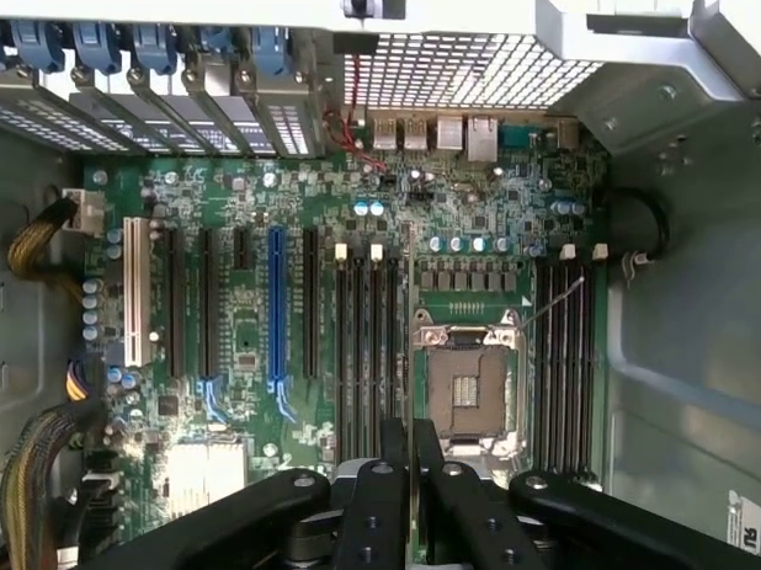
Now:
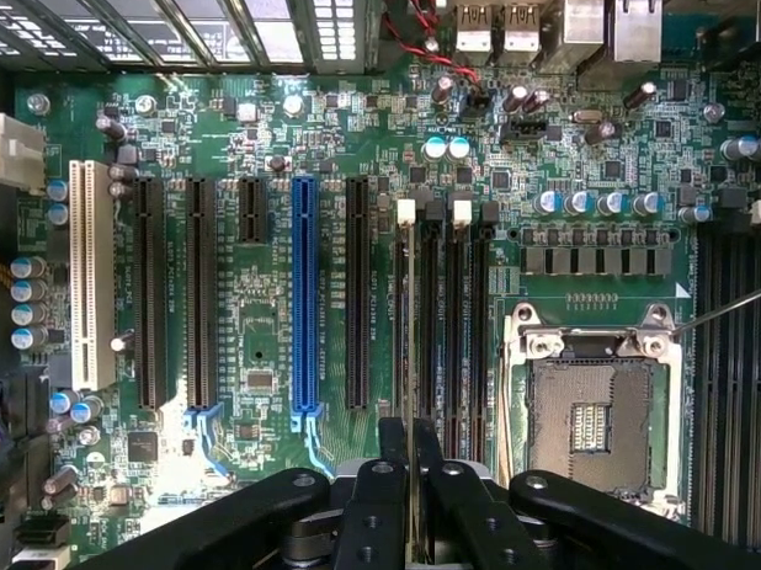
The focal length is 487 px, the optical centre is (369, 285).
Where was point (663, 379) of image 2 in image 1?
[513, 360]
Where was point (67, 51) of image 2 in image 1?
[121, 147]
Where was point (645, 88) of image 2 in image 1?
[496, 171]
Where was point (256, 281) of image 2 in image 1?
[244, 294]
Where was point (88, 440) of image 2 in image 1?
[131, 400]
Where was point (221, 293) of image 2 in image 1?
[221, 303]
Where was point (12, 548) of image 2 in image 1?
[82, 471]
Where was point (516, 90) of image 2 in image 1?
[413, 172]
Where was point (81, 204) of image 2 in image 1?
[131, 246]
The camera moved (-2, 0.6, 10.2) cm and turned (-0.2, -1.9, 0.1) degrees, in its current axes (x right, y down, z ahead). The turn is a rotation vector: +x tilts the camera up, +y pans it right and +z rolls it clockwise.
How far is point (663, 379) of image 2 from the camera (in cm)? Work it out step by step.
Match in image 1: (513, 360)
Lens distortion: small
Without the rotation = (513, 360) rotated by (0.2, 1.9, -0.1) degrees = (531, 359)
Shift in x = 531 - 663 = -132 px
Pixels from centre = 531 - 369 = 162 px
Depth = (focal length × move right - pixels from centre × move ahead) / shift = (487 × (-2) - 162 × 10.2) / (-132) = (-974 - 1652.4) / (-132) = -2626.4 / (-132) = 19.9 cm
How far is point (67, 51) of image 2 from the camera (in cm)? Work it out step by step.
Match in image 1: (121, 147)
Lens distortion: small
Without the rotation = (121, 147) rotated by (0.2, 1.9, -0.1) degrees = (141, 148)
Shift in y = 148 - 51 = 97 px
Pixels from centre = 148 - 285 = -137 px
Depth = (focal length × move down - pixels from centre × move ahead) / shift = (487 × 0.6 - (-137) × 10.2) / 97 = (292.2 - (-1397.4)) / 97 = 1689.6 / 97 = 17.4 cm
